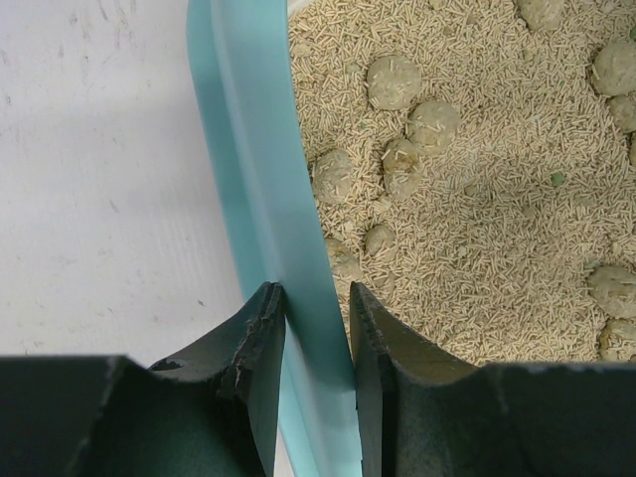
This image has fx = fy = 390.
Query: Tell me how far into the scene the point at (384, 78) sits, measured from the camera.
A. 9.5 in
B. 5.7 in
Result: A.
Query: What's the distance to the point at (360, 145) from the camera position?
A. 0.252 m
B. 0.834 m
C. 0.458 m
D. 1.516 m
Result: A.
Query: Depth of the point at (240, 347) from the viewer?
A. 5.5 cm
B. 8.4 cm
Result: B.
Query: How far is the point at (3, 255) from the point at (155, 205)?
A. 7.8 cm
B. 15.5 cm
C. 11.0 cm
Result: C.
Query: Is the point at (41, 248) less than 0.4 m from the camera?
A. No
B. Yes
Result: B.
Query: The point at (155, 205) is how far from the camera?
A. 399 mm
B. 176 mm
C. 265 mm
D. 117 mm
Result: C.
